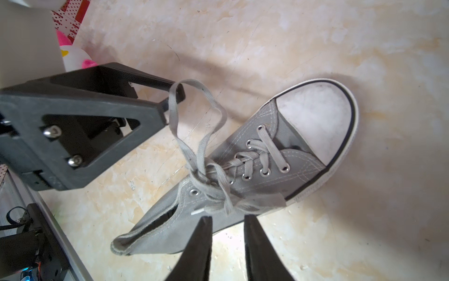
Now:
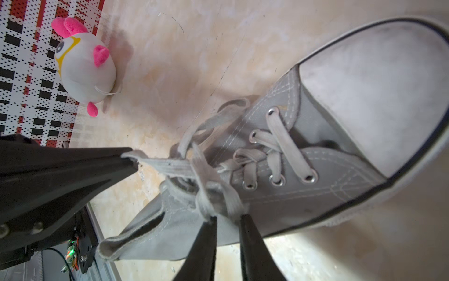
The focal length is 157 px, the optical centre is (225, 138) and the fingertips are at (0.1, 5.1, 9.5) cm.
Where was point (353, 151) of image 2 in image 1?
[308, 150]
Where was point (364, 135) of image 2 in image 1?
[313, 141]
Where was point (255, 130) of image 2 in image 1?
[249, 139]
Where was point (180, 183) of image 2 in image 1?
[199, 177]
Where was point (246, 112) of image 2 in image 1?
[242, 127]
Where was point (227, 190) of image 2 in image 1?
[233, 181]
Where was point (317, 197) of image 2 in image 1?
[290, 180]
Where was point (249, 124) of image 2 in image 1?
[244, 135]
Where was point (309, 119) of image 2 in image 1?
[284, 132]
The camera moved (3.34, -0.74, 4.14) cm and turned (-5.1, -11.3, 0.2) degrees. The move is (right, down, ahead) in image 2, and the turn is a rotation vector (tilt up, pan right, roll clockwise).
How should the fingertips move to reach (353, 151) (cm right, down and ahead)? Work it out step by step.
Same point in image 1: (308, 150)
Lens distortion: small
Without the rotation = (308, 150) rotated by (5.1, 11.3, -0.2) degrees = (353, 136)
Parallax in y = 136 - 151 = -15 px
Pixels from centre = 136 - 138 = -2 px
Depth = (focal length * move down - pixels from centre * move ahead) / parallax = (157 * (-0.74) - (-2) * 4.14) / (-15) = (-116.18 - (-8.28)) / (-15) = -107.9 / (-15) = 7.2 cm
Right of the camera = (x - centre x) * depth / focal length = (353 - 225) * 7.2 / 157 = 5.9 cm
Down from the camera = (y - centre y) * depth / focal length = (151 - 138) * 7.2 / 157 = 0.6 cm
Offset = (right, down, depth) - fingertips = (5.9, 0.6, 7.2) - (0.1, 5.1, 9.5) = (5.8, -4.5, -2.3) cm
Would closing now pinch that exact spot? no
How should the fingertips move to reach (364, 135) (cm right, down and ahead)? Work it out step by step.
Same point in image 1: (313, 141)
Lens distortion: small
Without the rotation = (313, 141) rotated by (5.1, 11.3, -0.2) degrees = (360, 126)
Parallax in y = 126 - 135 = -9 px, too small to triangulate
Estimated depth ~ 7.5 cm
Right of the camera = (x - centre x) * depth / focal length = (364 - 225) * 7.5 / 157 = 6.6 cm
Down from the camera = (y - centre y) * depth / focal length = (135 - 138) * 7.5 / 157 = -0.1 cm
Offset = (right, down, depth) - fingertips = (6.6, -0.1, 7.5) - (0.1, 5.1, 9.5) = (6.5, -5.2, -2.0) cm
Would closing now pinch that exact spot? no
